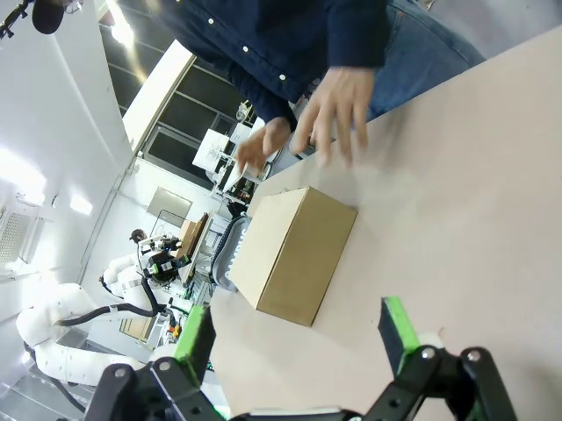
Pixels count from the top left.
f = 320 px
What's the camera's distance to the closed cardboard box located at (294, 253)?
0.45 meters
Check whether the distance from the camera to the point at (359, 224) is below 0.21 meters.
no
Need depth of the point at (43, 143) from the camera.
2.31 meters
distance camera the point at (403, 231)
0.34 meters
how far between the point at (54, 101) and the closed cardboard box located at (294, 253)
2.88 meters
